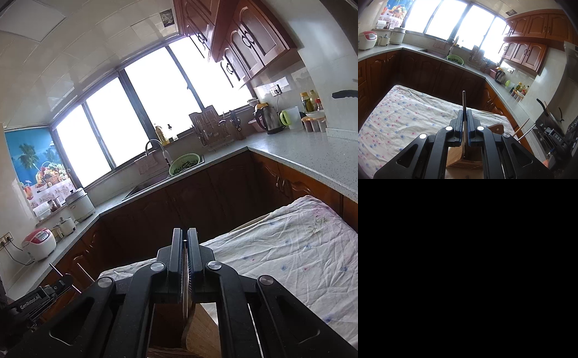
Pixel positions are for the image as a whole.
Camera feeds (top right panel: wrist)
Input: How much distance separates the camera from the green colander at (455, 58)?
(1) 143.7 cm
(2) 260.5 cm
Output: 1
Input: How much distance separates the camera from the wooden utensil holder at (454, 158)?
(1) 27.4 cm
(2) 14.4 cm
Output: 2
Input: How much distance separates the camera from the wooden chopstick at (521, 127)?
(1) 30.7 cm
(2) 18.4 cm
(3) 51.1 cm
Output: 2
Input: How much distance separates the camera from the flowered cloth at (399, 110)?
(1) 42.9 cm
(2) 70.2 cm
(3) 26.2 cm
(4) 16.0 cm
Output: 3
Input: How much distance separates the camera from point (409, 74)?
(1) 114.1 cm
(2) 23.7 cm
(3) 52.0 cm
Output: 1
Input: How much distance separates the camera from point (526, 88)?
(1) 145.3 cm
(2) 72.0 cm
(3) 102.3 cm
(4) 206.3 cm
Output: 3
